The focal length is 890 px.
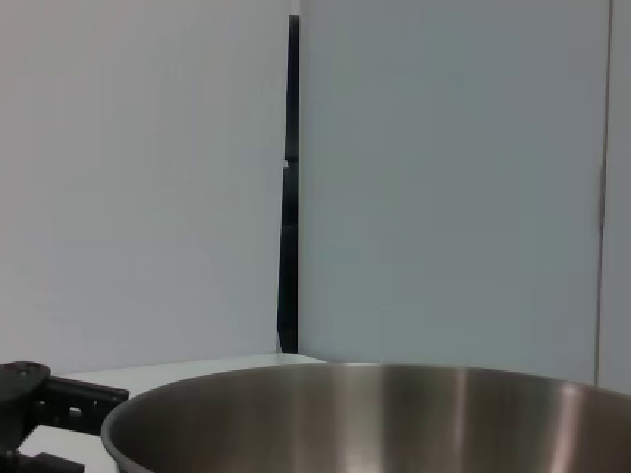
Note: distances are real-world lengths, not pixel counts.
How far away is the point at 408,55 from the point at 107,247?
1.146ft

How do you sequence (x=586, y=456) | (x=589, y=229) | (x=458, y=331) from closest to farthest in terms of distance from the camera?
(x=586, y=456) < (x=589, y=229) < (x=458, y=331)

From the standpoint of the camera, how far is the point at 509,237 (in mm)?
775

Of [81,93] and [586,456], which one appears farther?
[81,93]

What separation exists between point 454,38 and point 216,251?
0.339 m

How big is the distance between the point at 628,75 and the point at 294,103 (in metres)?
0.419

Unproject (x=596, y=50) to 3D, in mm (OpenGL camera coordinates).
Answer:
(220, 145, -694)

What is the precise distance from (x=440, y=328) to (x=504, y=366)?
0.081 m

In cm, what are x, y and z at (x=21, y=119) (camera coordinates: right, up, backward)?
(-26.6, 10.6, -82.0)

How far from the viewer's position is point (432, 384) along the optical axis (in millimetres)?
456

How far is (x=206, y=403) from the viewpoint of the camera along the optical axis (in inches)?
16.88

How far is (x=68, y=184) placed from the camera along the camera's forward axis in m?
0.852

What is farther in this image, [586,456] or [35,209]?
[35,209]

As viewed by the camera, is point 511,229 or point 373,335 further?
point 373,335

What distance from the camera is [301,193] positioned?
100.8 centimetres

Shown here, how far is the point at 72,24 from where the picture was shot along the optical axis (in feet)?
2.746

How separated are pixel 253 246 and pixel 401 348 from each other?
208mm

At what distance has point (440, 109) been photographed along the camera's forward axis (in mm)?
831

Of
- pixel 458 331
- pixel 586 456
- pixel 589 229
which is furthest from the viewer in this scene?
pixel 458 331

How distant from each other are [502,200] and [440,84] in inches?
5.13

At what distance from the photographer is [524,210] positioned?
76.0cm

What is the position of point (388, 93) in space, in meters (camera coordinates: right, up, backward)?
(0.073, 0.143, -0.885)

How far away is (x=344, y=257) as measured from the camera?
956 mm
